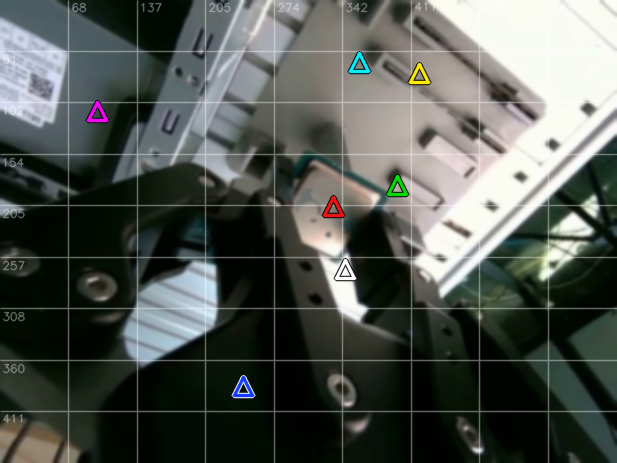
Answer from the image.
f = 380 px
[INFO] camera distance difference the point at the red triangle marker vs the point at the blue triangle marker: 81 mm
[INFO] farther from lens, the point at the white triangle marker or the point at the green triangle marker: The point at the white triangle marker
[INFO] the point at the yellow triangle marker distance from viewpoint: 320 mm
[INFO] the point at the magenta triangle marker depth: 184 mm
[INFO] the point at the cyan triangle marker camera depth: 316 mm
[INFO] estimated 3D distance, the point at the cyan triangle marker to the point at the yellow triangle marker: 52 mm
